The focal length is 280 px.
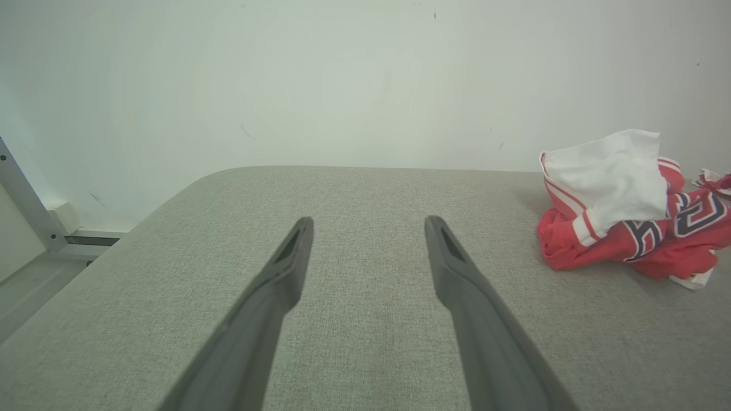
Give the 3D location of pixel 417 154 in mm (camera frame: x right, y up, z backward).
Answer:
(121, 147, -644)

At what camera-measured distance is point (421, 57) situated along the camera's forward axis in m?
0.549

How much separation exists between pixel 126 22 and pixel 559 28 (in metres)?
0.856

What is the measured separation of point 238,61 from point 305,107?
15.9 centimetres

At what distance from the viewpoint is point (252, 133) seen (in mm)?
621

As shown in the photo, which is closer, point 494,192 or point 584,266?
point 584,266

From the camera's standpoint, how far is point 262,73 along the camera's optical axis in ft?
1.851

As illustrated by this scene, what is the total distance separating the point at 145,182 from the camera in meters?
0.678

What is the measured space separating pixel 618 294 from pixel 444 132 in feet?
1.531

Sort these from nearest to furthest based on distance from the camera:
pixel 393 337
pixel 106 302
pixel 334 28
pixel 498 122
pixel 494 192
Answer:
pixel 393 337 → pixel 106 302 → pixel 494 192 → pixel 334 28 → pixel 498 122

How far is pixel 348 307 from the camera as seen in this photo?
0.737 feet

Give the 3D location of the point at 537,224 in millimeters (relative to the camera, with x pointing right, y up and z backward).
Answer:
(199, -9, -314)

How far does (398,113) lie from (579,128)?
412 mm

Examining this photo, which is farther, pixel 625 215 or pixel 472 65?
pixel 472 65

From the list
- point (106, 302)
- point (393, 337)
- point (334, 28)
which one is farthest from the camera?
point (334, 28)

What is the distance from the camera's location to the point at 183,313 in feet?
0.725

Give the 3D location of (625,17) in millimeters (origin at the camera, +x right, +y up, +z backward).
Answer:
(508, 391, -501)

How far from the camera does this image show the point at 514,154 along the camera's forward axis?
0.640m

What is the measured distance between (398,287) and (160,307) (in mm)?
203

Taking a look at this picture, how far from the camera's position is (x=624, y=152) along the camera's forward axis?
10.21 inches

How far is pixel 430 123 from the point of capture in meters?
0.610

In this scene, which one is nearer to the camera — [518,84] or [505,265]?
[505,265]

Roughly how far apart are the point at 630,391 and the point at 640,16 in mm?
705
